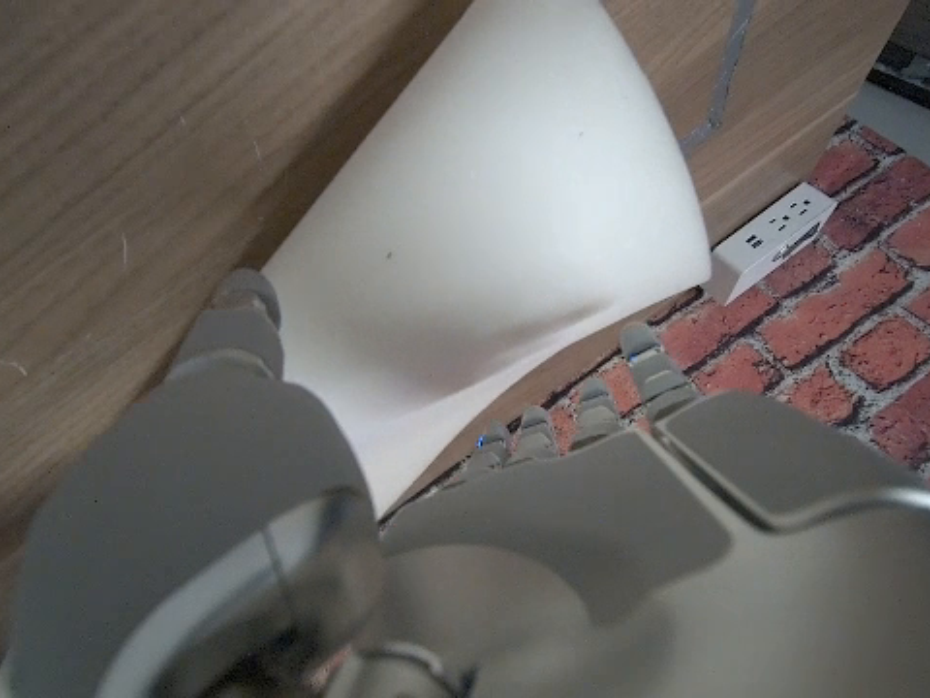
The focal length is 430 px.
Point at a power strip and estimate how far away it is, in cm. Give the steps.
Location: (777, 222)
Opposite edges: (751, 221), (782, 262)
Size in pixels = √((782 − 751)² + (262 − 221)²) = 51 px
True size ≈ 5.8 cm
Distance = focal length × true size ÷ size in pixels = 430 × 5.8 ÷ 51 = 48.9 cm
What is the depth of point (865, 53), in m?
0.383
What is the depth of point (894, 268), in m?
0.532
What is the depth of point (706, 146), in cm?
35.9
